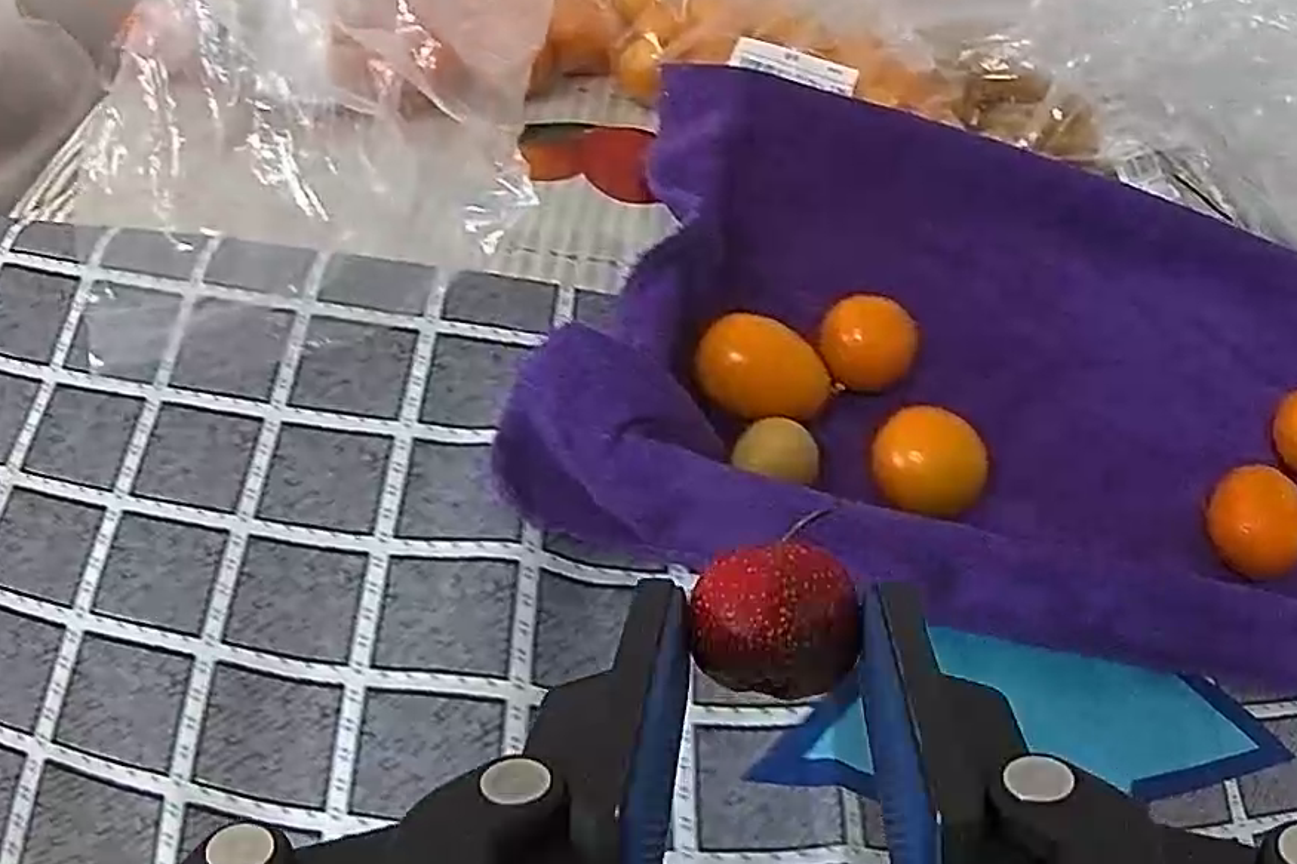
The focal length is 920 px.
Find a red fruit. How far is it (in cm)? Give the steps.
Location: (773, 614)
Edge pixels: (773, 543), (773, 695)
Size in pixels = 695 - 543 = 152 px
Real size ≈ 2.0 cm
Distance = focal length × real size / size in pixels = 920 × 2.0 / 152 = 12.1 cm
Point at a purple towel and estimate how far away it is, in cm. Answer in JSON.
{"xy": [1119, 340], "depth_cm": 35.5}
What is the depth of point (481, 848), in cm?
6.8
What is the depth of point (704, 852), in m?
0.197
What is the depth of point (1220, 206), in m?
0.404
